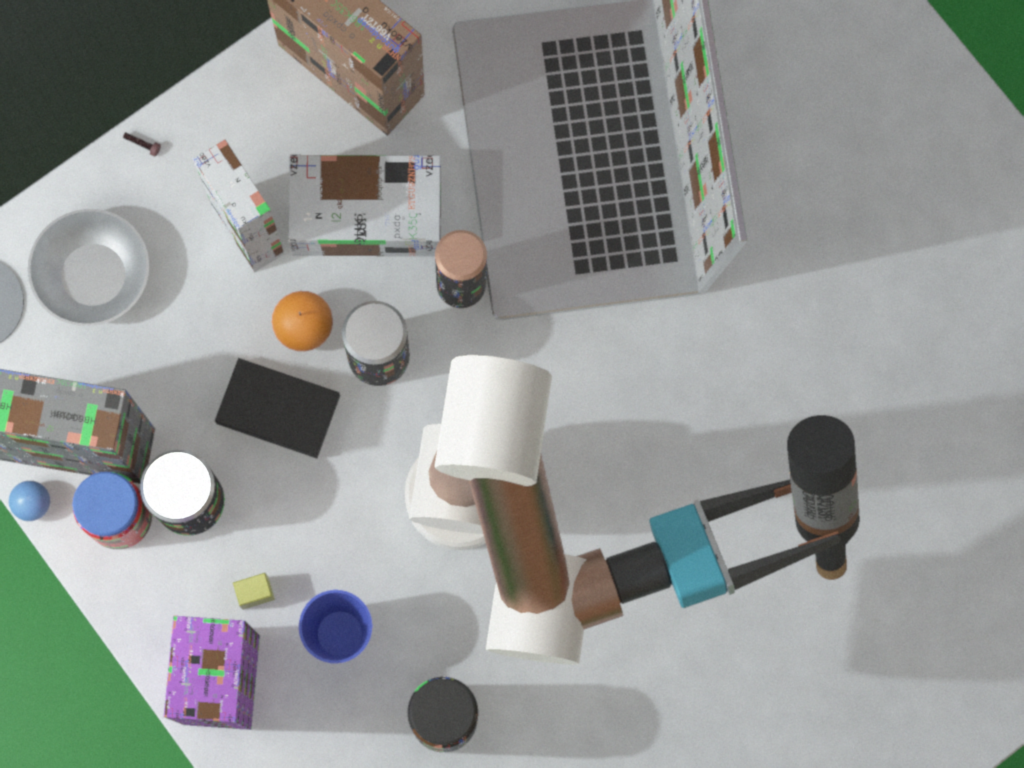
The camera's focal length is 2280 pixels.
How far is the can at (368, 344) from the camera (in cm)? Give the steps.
Physical size ≈ 6.4 cm
Edges: (346, 350), (407, 335)
Apparent size = √((407 - 346)² + (350 - 335)²) = 63 px
Depth = focal length × physical size / apparent size = 2280 × 6.4 / 63 = 231.6 cm
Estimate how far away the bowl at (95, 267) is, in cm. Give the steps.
Physical size ≈ 12.6 cm
Edges: (28, 267), (148, 267)
Apparent size = 148 - 28 = 120 px
Depth = focal length × physical size / apparent size = 2280 × 12.6 / 120 = 239.4 cm
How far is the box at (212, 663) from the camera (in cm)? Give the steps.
Physical size ≈ 10.3 cm
Edges: (207, 726), (216, 618)
Apparent size = √((216 - 207)² + (726 - 618)²) = 108 px
Depth = focal length × physical size / apparent size = 2280 × 10.3 / 108 = 217.4 cm
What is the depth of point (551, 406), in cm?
242.0
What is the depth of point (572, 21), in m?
2.49
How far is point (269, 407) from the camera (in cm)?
239.0
